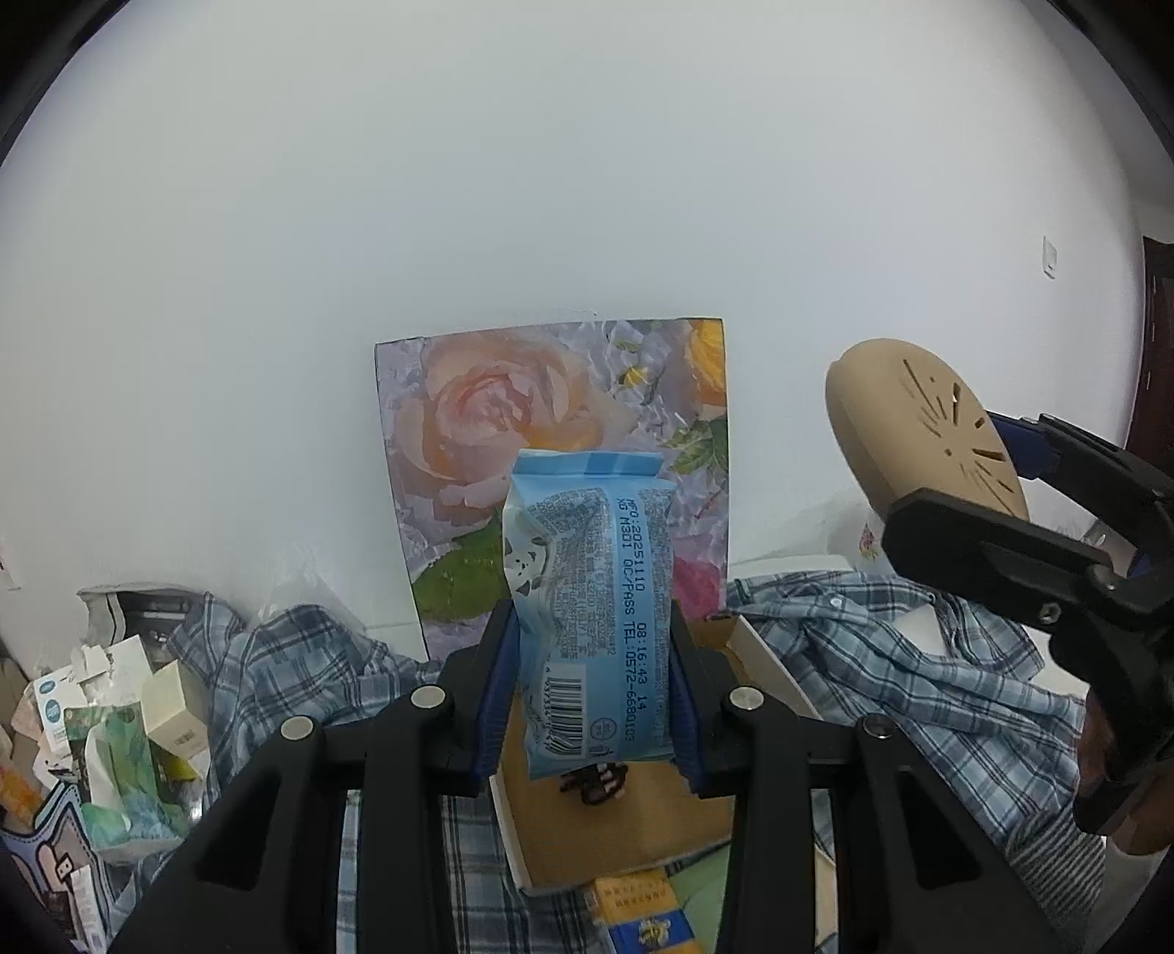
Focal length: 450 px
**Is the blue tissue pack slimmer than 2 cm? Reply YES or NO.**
NO

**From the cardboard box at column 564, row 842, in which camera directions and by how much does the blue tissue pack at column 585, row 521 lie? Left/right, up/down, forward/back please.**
1.5 cm to the right, 23.2 cm up and 14.5 cm back

